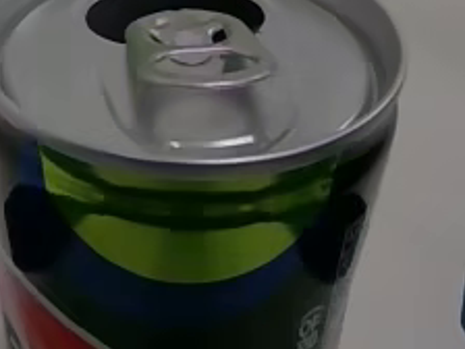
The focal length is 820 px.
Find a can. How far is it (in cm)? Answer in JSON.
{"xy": [181, 194], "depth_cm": 8.1}
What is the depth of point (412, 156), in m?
0.242
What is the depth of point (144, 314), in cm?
9.1
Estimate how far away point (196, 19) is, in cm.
10.6
